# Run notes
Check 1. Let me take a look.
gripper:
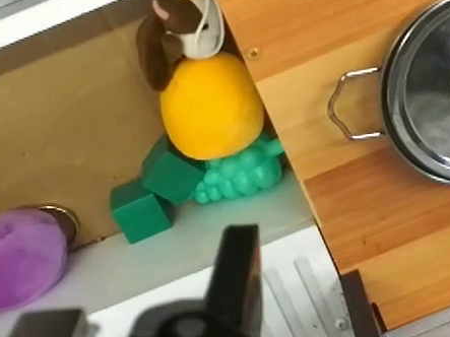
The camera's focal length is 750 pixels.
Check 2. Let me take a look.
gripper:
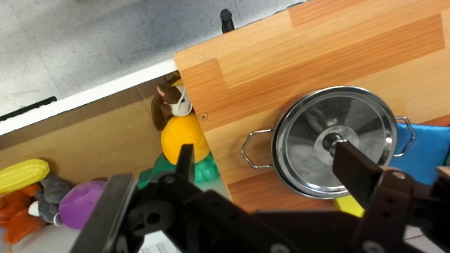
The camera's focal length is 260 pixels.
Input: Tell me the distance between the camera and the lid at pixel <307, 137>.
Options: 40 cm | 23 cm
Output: 23 cm
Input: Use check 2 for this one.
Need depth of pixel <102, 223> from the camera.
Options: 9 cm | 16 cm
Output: 9 cm
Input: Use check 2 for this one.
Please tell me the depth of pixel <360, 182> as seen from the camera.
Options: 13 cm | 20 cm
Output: 13 cm
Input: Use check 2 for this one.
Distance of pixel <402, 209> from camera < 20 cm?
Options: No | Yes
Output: Yes
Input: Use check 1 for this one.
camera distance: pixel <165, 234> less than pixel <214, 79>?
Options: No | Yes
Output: No
